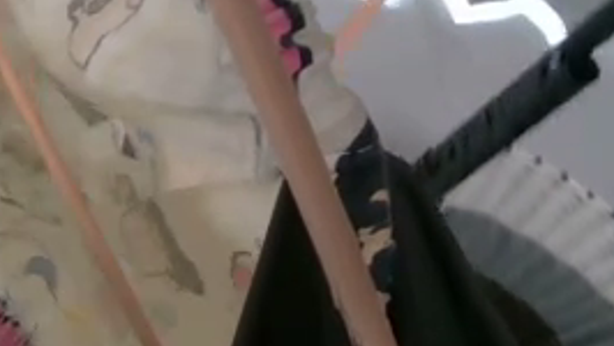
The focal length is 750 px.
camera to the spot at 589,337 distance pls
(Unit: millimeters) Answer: about 1031 millimeters
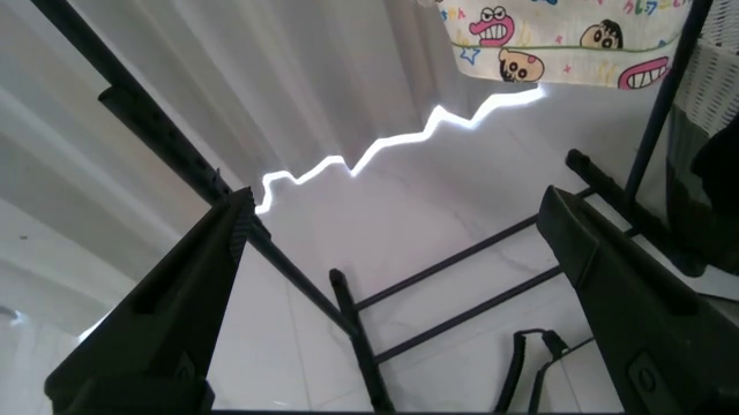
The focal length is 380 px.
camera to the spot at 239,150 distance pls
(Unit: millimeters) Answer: about 1073 millimeters
